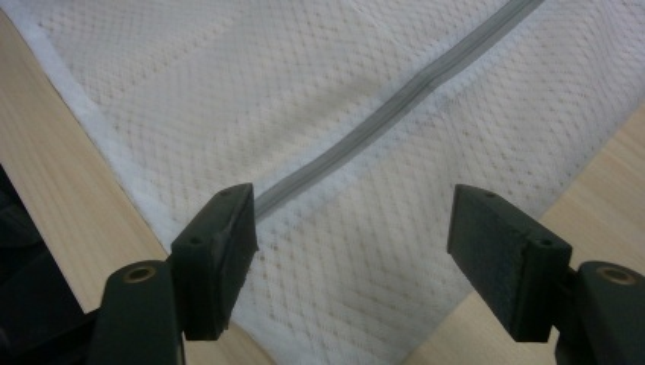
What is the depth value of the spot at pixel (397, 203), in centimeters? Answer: 15.4cm
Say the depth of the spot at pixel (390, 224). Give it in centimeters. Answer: 15.1cm
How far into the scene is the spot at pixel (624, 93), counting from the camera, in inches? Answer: 6.9in
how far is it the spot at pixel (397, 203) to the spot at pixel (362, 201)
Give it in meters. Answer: 0.016m
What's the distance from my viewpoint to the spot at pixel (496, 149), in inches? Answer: 6.5in
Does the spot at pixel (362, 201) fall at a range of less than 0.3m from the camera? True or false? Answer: true
